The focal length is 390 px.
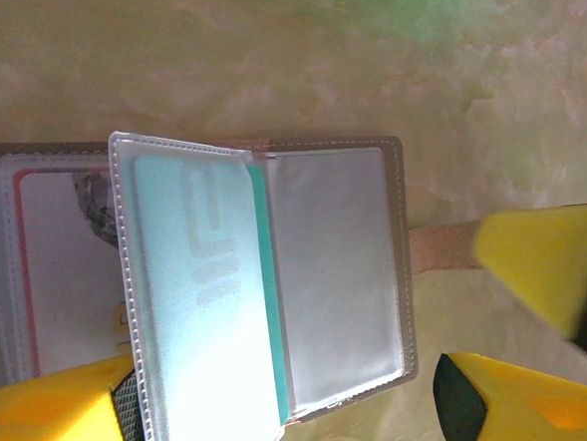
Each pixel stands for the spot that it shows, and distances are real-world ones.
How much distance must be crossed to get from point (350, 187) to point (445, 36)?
0.104m

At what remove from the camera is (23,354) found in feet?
0.347

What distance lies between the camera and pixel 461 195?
19.6 centimetres

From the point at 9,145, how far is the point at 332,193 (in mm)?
101

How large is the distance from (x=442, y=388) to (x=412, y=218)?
0.099 m

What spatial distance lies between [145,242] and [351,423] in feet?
0.407

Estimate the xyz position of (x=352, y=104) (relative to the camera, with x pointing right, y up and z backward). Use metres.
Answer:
(0.025, 0.049, -0.165)

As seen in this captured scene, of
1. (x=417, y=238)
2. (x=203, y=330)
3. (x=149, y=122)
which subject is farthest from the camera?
(x=417, y=238)

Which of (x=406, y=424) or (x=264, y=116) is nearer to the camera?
(x=264, y=116)

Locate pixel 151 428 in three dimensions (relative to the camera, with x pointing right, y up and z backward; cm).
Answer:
(-2.7, -4.0, -7.4)

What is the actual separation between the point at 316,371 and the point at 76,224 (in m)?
0.094

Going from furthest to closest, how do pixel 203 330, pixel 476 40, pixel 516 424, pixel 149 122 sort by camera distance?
pixel 476 40 → pixel 149 122 → pixel 203 330 → pixel 516 424

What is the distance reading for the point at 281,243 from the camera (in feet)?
0.440

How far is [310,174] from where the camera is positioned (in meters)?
0.143

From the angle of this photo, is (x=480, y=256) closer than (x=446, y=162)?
Yes

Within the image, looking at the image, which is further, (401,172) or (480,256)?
(401,172)

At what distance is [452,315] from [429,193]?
62mm

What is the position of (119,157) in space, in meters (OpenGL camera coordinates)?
(-0.035, 0.013, -0.078)

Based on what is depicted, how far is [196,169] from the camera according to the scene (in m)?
0.095

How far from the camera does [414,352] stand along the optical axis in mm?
172

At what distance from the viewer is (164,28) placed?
128 millimetres

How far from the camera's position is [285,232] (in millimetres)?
135

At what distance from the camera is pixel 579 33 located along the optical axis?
0.260 metres
